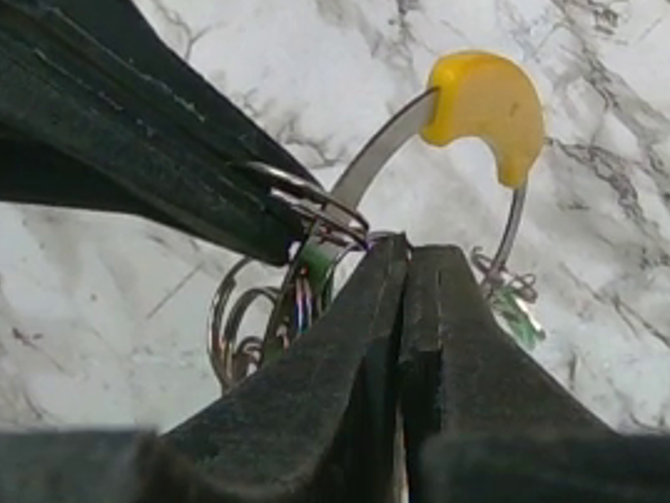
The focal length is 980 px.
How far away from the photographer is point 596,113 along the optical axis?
39.8 cm

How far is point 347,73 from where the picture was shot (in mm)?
433

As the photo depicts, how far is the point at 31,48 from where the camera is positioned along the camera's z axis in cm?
13.1

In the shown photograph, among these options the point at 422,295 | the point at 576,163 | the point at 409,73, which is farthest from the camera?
the point at 409,73

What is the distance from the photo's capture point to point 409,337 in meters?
0.105

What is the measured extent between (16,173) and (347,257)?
0.055 m

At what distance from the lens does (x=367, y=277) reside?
0.127 metres

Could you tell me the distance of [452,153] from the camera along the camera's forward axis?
41.0cm

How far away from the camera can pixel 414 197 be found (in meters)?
0.409

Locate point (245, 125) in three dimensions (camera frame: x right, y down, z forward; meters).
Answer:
(-0.012, -0.018, 0.139)

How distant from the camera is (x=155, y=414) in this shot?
0.414 metres

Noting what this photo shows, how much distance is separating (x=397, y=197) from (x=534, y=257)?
2.48 inches

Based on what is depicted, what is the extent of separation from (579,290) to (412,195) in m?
0.080

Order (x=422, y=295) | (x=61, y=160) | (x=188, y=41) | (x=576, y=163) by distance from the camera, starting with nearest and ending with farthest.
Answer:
(x=422, y=295), (x=61, y=160), (x=576, y=163), (x=188, y=41)

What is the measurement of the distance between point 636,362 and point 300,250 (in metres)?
0.255

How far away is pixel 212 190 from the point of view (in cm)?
13.8

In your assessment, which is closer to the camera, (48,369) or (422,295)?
(422,295)

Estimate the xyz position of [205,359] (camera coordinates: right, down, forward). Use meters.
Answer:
(-0.051, 0.043, 0.415)

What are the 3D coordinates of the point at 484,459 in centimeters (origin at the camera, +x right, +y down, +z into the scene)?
(0.5, 0.7, 3.4)

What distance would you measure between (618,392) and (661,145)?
0.331ft

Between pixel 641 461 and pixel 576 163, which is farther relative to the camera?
pixel 576 163

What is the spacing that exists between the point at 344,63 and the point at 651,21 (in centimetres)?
13.6

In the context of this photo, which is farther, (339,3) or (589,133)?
(339,3)
